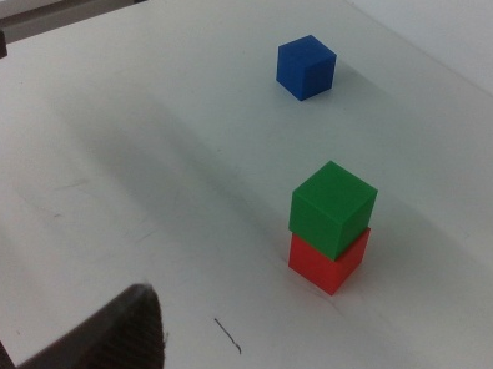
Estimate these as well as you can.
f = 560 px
**What about the red cube at [326, 272], within 200mm of the jaw tips? (yes/no)**
no

**200mm forward along the gripper axis — would that still leave it short of the green cube at [335, 197]? (yes/no)**
yes

**Left or right of the gripper: the green cube at [335, 197]?**
It's right for the green cube at [335, 197].

